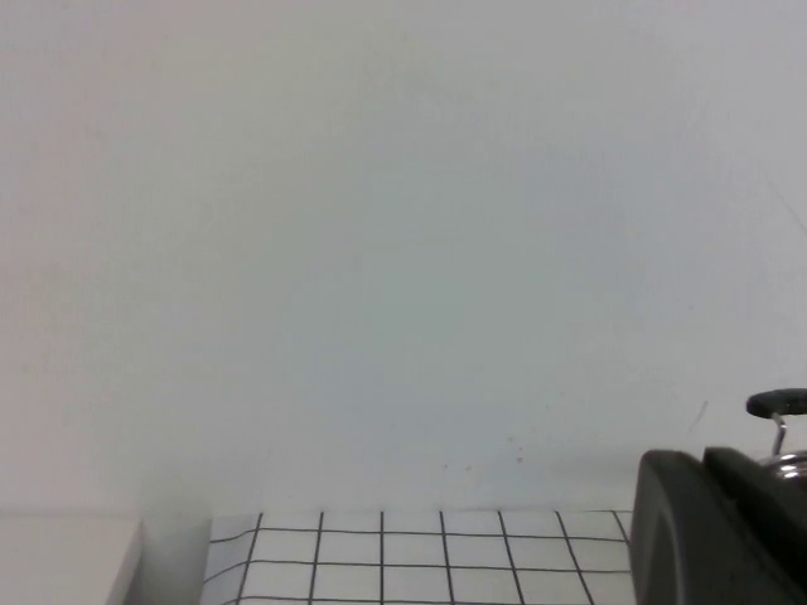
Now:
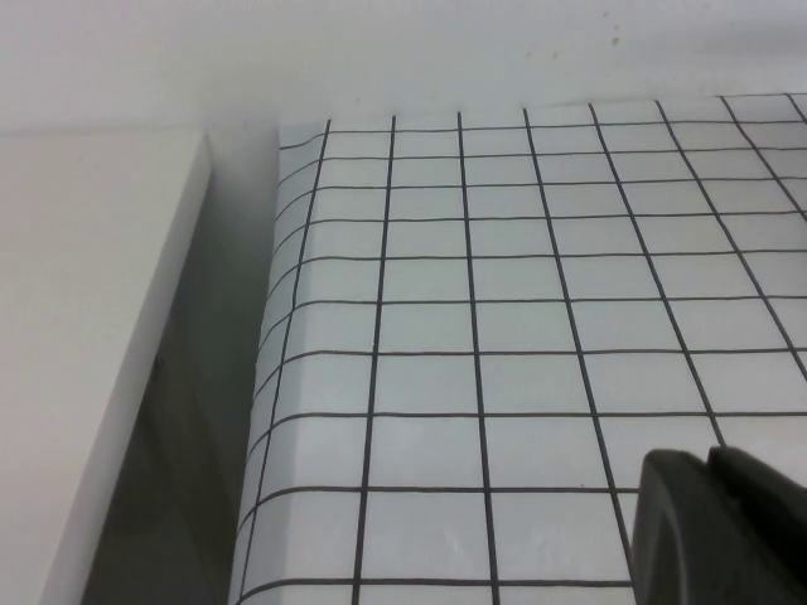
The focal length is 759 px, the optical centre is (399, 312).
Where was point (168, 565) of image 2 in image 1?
out of view
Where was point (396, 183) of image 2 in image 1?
[319, 586]
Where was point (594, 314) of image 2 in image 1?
out of view
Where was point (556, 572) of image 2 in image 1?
out of view
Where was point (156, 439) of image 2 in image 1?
out of view
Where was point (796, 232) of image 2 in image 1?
out of view
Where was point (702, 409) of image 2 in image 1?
out of view
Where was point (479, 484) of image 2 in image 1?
out of view
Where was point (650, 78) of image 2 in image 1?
[548, 490]
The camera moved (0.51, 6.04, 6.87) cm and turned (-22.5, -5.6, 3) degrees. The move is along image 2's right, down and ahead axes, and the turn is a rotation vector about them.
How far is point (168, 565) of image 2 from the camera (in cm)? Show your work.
Same point in image 1: out of view, so can't triangulate
Estimated depth ≈ 67.7 cm
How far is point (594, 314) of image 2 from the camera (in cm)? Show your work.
Same point in image 1: out of view, so can't triangulate
Estimated depth ≈ 38.9 cm
